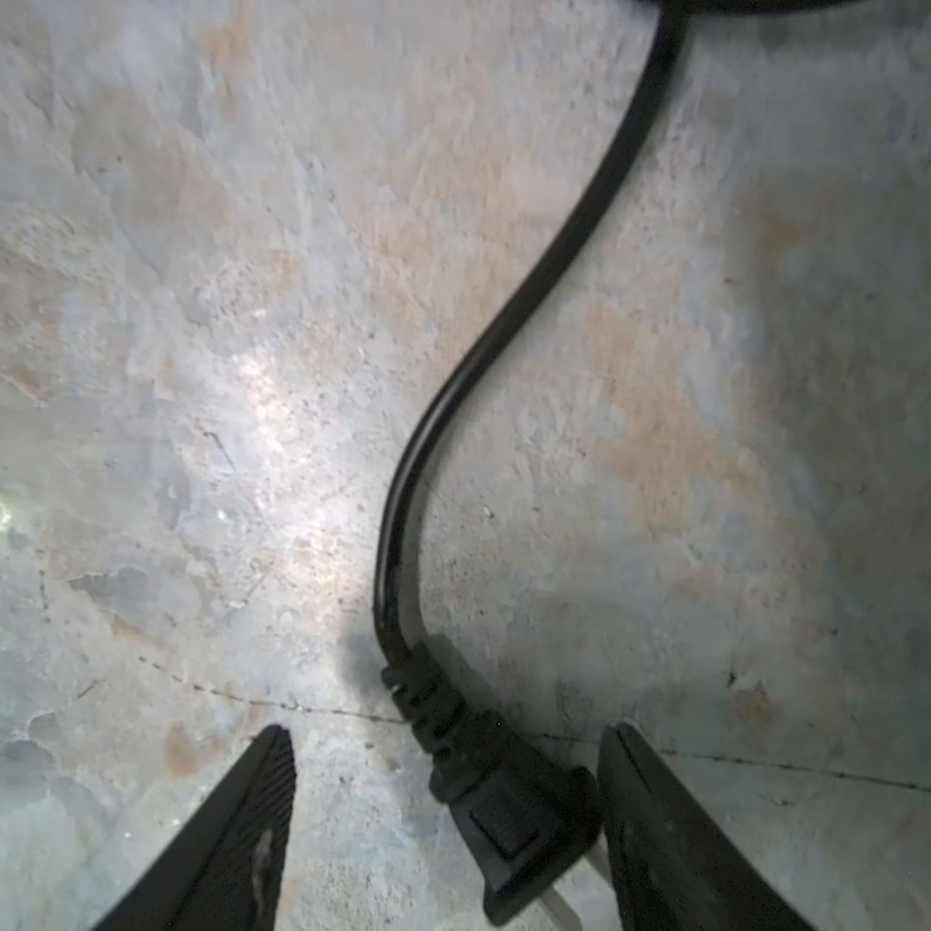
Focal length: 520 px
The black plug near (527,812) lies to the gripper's right.
